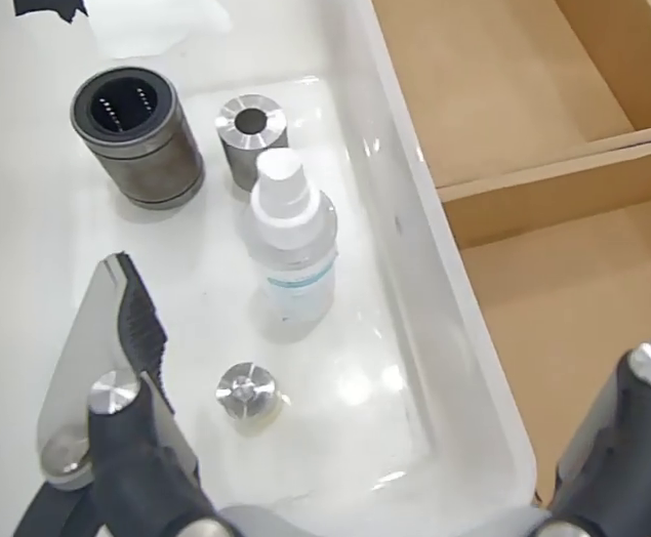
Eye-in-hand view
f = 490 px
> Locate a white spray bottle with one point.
[290, 244]
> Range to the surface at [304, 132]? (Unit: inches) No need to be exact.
13 inches.
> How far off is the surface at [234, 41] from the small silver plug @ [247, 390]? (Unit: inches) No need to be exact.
9 inches.
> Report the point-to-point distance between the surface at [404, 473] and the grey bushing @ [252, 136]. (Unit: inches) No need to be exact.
8 inches.
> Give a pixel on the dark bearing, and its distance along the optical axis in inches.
[138, 136], 10 inches
